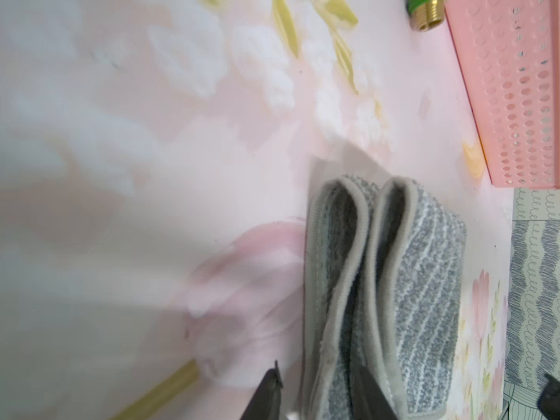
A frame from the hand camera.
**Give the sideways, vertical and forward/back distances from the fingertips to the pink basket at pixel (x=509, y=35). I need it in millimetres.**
Right 179 mm; up 129 mm; forward 239 mm

